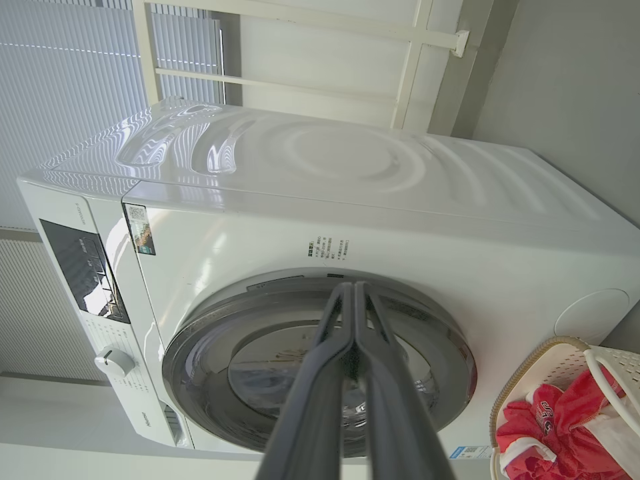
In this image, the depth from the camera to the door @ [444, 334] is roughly 42.6 centimeters.
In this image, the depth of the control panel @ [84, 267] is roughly 46.2 centimeters.
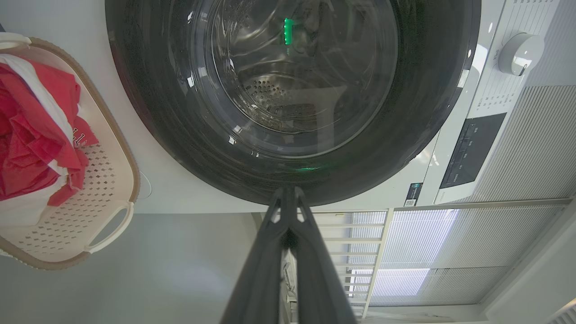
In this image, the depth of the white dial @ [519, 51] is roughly 29.4 centimeters.
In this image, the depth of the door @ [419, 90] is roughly 30.8 centimeters.
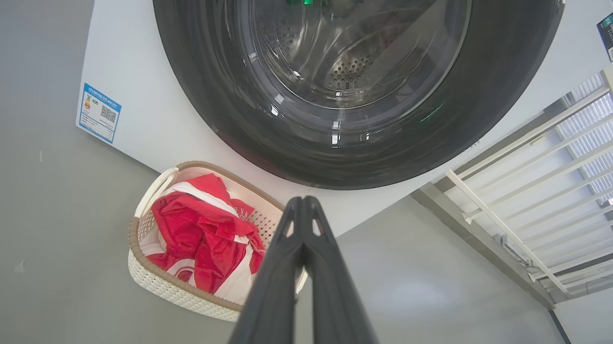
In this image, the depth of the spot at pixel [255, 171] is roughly 51.1 centimeters.
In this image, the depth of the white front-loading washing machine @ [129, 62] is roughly 39.2 centimeters.
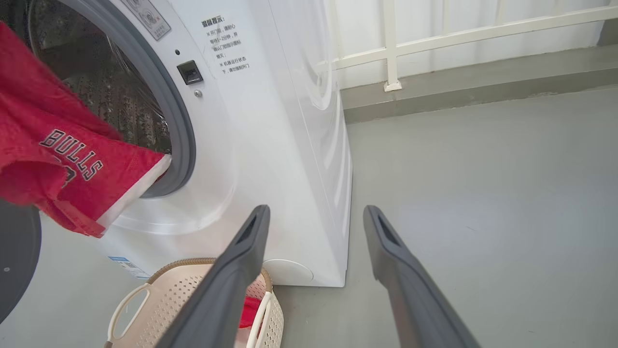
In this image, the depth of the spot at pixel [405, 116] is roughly 107.1 centimeters.
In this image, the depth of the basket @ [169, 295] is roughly 53.4 centimeters.
